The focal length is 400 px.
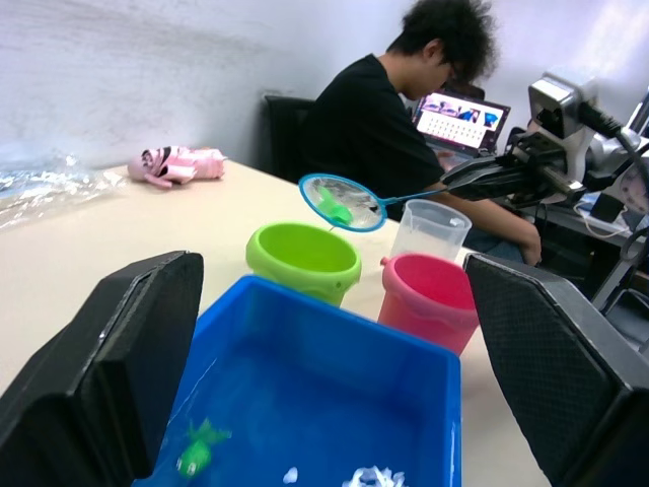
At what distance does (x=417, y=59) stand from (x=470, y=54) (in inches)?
4.80

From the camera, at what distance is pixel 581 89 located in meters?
0.321

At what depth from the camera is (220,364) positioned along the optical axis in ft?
1.139

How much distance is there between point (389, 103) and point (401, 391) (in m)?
0.776

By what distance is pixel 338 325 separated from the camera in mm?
350

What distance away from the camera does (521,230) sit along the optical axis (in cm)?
94.6

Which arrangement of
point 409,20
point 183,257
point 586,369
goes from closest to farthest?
point 586,369
point 183,257
point 409,20

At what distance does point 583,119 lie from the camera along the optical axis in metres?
0.333

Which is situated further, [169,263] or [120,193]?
[120,193]

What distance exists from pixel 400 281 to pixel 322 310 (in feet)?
0.287

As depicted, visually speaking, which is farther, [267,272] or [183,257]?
[267,272]

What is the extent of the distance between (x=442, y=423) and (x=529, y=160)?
254mm

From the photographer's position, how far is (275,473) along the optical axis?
269 mm

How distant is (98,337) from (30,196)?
672 millimetres

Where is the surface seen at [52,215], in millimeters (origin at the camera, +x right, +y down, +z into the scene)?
(-385, -40, 570)

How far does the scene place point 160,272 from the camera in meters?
0.076

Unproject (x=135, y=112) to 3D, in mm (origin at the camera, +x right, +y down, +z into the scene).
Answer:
(-388, -276, 833)

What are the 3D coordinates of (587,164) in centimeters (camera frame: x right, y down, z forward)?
(26.4, -7.7, 38.4)

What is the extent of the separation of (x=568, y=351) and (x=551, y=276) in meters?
0.017

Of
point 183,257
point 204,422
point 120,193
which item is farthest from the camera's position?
point 120,193

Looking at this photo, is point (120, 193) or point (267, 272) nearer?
point (267, 272)

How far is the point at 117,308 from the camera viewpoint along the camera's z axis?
2.58 inches

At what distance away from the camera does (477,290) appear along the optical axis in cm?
9.8
